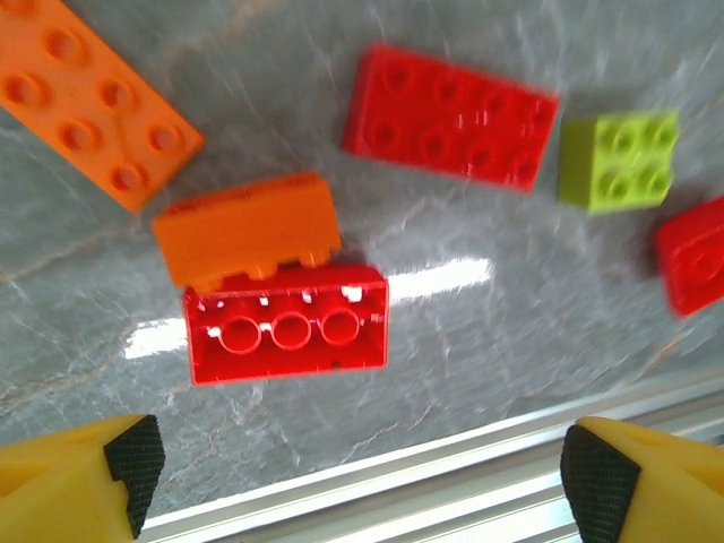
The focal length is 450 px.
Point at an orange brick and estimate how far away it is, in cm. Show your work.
Position in the image: (66, 85)
Endpoints: (41, 137), (116, 56)
Size in pixels = sqrt((116 - 41)**2 + (137 - 56)**2) = 110 px
Physical size ~ 3.1 cm
Depth = focal length * physical size / size in pixels = 450 * 3.1 / 110 = 12.7 cm
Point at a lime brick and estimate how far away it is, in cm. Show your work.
Position in the image: (614, 155)
Endpoints: (617, 115), (620, 210)
Size in pixels = sqrt((620 - 617)**2 + (210 - 115)**2) = 95 px
Physical size ~ 3.3 cm
Depth = focal length * physical size / size in pixels = 450 * 3.3 / 95 = 15.6 cm
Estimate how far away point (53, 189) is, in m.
0.135
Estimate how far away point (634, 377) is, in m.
0.212
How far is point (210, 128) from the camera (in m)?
0.139
